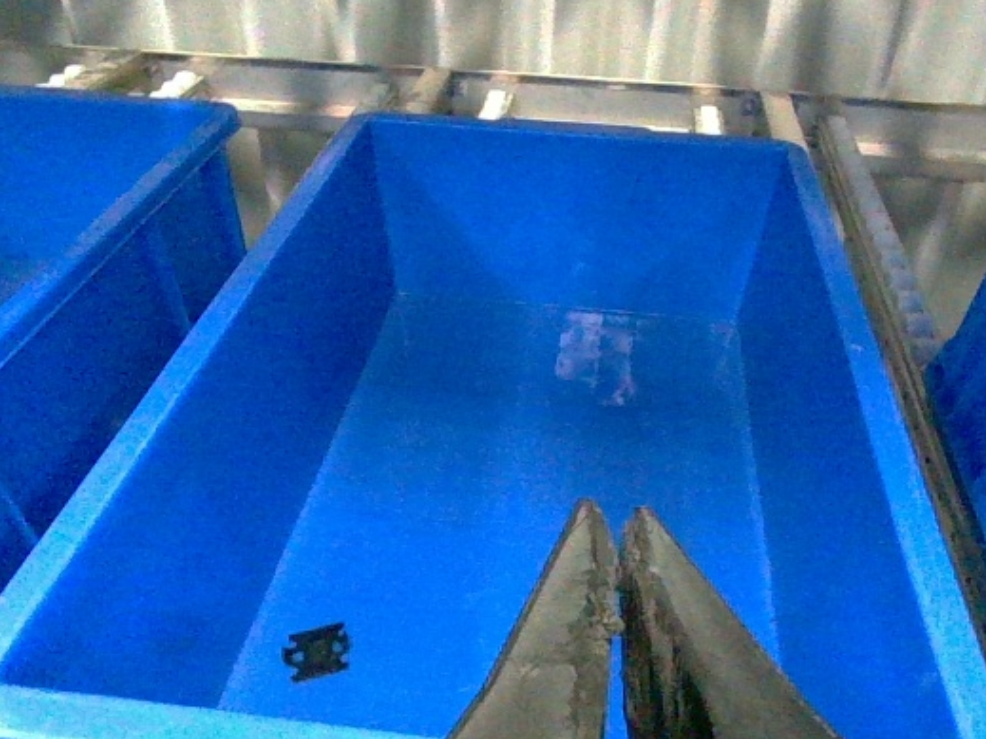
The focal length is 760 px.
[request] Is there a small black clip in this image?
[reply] yes
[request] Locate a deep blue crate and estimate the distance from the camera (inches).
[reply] column 166, row 466, 13.7 inches
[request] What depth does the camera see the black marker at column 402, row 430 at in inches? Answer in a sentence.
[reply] I'd need a view that shows the black marker, and this one doesn't.
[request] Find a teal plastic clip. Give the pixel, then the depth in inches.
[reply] I can't answer that: there isn't a teal plastic clip in the photo.
